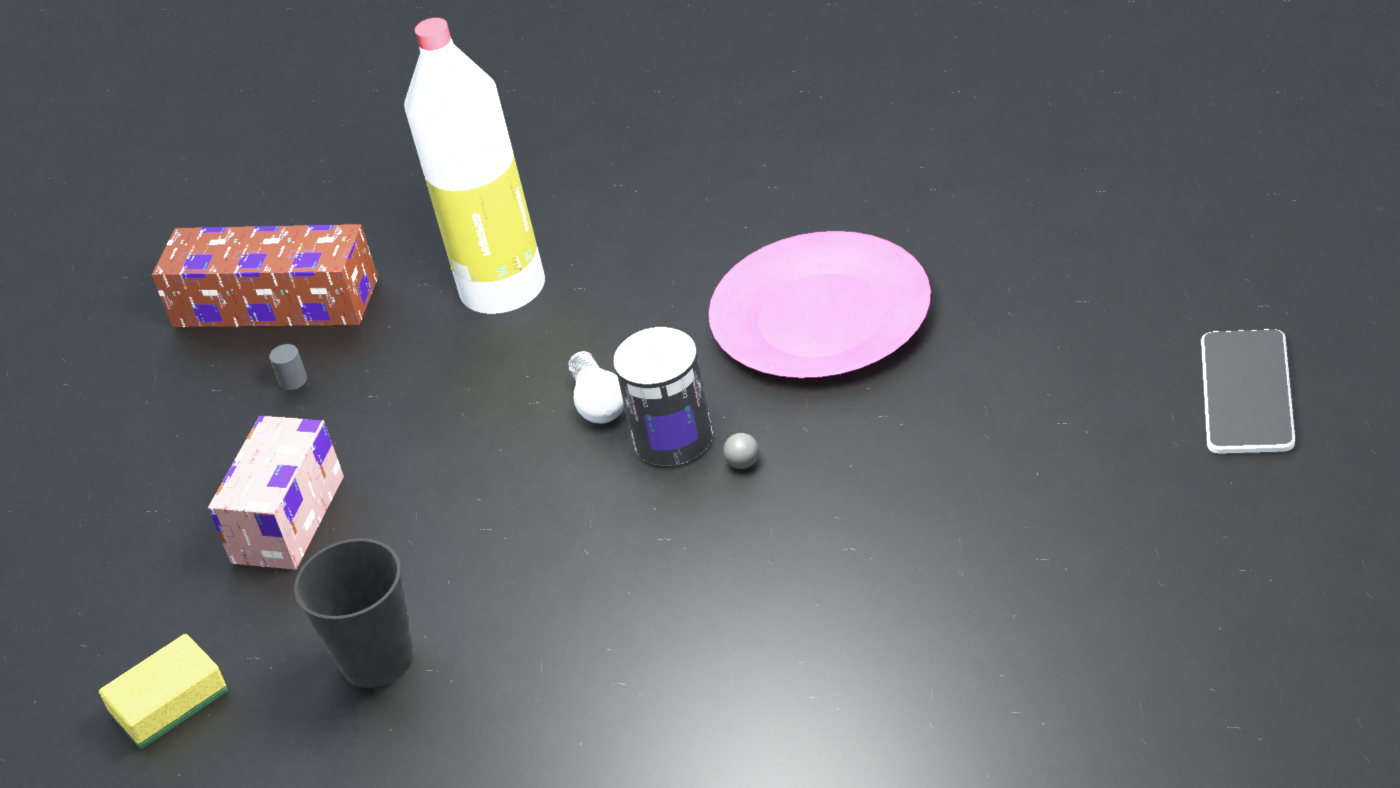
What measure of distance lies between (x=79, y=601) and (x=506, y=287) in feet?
1.672

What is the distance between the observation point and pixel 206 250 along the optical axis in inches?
94.05

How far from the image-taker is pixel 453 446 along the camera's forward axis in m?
2.221

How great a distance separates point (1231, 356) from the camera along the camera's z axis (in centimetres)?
213.6

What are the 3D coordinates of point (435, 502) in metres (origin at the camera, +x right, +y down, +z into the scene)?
(-0.242, 0.099, 2.169)

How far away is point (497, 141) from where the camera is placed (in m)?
2.242

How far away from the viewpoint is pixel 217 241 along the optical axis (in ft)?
7.865

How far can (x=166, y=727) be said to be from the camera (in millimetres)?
2008

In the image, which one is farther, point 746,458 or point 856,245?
point 856,245

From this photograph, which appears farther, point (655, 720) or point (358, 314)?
point (358, 314)

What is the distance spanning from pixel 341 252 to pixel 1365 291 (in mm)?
983

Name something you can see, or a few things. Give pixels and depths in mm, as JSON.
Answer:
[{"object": "box", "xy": [266, 276], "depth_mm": 2350}, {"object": "bulb", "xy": [595, 390], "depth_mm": 2180}]

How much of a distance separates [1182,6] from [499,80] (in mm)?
755

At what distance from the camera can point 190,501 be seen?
2222 millimetres

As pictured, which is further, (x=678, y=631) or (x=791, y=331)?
(x=791, y=331)

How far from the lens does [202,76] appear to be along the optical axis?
2763 millimetres

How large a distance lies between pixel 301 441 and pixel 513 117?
593 mm

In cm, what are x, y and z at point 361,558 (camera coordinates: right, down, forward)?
(-28.7, 13.9, 200.8)
